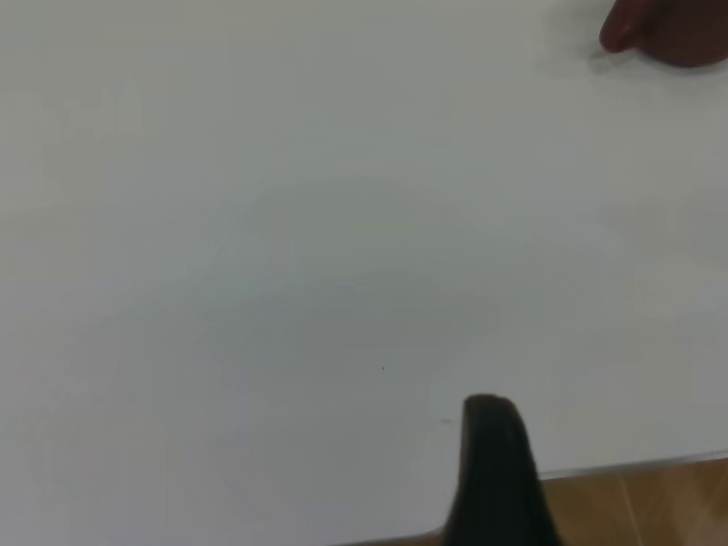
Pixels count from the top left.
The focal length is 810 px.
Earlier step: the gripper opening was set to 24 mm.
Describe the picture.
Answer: A mostly bare, pale grey-white surface fills the view, with a dark red object cut off at the top right, a blurry dark finger-like shape at the bottom, and a brown wood-like area beyond the surface's edge.
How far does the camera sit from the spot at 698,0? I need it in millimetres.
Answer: 528 millimetres
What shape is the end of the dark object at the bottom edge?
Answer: Its end is rounded, like a fingertip.
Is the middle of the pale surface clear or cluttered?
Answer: Mostly clear
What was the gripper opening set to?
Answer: 24 mm
